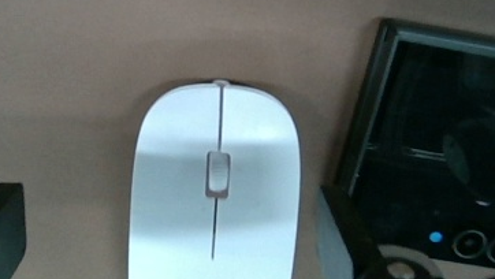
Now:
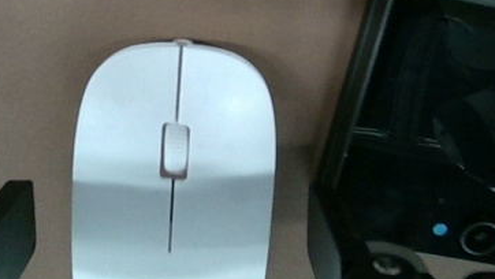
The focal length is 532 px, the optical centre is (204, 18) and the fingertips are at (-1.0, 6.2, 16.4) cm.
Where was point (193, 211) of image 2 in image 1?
[232, 224]
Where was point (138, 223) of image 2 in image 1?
[186, 235]
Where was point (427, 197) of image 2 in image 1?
[425, 210]
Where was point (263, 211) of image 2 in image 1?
[289, 224]
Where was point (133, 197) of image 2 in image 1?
[182, 214]
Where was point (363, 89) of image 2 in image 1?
[371, 120]
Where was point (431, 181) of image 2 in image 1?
[429, 196]
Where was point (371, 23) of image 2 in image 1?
[377, 67]
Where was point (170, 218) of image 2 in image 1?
[214, 230]
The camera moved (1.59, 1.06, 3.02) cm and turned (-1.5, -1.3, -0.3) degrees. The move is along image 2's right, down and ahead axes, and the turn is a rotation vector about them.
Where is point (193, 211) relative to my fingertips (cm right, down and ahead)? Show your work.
Match in image 1: (232, 224)
Lens distortion: small
With the camera's turn undone = (232, 224) rotated by (1.5, 1.3, 0.3) degrees = (243, 209)
Parallax in x = 243 − 193 = 50 px
Pixels from centre = 243 − 204 = 39 px
Depth = (focal length × move right − pixels from centre × move ahead) ÷ parallax = (532 × 1.59 − 39 × 3.02) ÷ 50 = (845.88 − 117.78) ÷ 50 = 728.1 ÷ 50 = 14.6 cm
Right of the camera = (x − centre x) × depth ÷ focal length = (193 − 204) × 14.6 ÷ 532 = -0.3 cm
Down from the camera = (y − centre y) × depth ÷ focal length = (211 − 18) × 14.6 ÷ 532 = 5.3 cm
Offset = (right, down, depth) − fingertips = (-0.3, 5.3, 14.6) − (-1.0, 6.2, 16.4) = (0.7, -0.9, -1.8) cm
Between the fingers? maybe
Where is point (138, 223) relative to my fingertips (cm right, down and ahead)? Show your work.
Match in image 1: (186, 235)
Lens distortion: small
With the camera's turn undone = (186, 235) rotated by (1.5, 1.3, 0.3) degrees = (197, 219)
Parallax in x = 197 − 138 = 59 px
Pixels from centre = 197 − 204 = -7 px
Depth = (focal length × move right − pixels from centre × move ahead) ÷ parallax = (532 × 1.59 − (-7) × 3.02) ÷ 59 = (845.88 − (-21.14)) ÷ 59 = 867.02 ÷ 59 = 14.7 cm
Right of the camera = (x − centre x) × depth ÷ focal length = (138 − 204) × 14.7 ÷ 532 = -1.8 cm
Down from the camera = (y − centre y) × depth ÷ focal length = (223 − 18) × 14.7 ÷ 532 = 5.7 cm
Offset = (right, down, depth) − fingertips = (-1.8, 5.7, 14.7) − (-1.0, 6.2, 16.4) = (-0.8, -0.5, -1.7) cm
Between the fingers? yes
